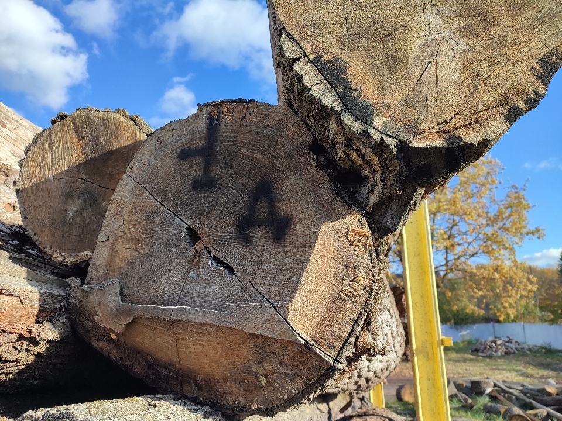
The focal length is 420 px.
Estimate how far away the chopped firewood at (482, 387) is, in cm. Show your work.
Opposite edges: (470, 388), (493, 385)
Real size ≈ 36.6 cm
Size in pixels = √((493 − 470)² + (388 − 385)²) = 23 px
Distance from the camera = focal length × real size / size in pixels = 420 × 36.6 / 23 = 668.3 cm
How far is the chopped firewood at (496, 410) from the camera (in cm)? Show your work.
Opposite edges: (483, 405), (504, 411)
Real size ≈ 29.4 cm
Size in pixels = √((504 − 483)² + (411 − 405)²) = 22 px
Distance from the camera = focal length × real size / size in pixels = 420 × 29.4 / 22 = 561.3 cm
